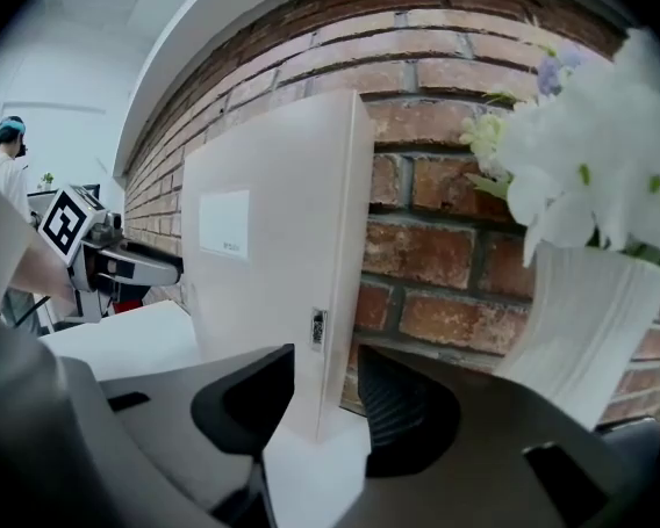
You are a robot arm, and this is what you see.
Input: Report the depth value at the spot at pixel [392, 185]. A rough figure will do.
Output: Approximately 6 in.
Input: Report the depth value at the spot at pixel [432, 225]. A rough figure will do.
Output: Approximately 5 in.
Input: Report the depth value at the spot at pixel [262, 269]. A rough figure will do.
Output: Approximately 5 in.
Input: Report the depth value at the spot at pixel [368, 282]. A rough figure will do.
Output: Approximately 7 in.
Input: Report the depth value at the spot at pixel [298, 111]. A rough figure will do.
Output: Approximately 4 in.
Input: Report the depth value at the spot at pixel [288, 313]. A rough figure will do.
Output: Approximately 5 in.
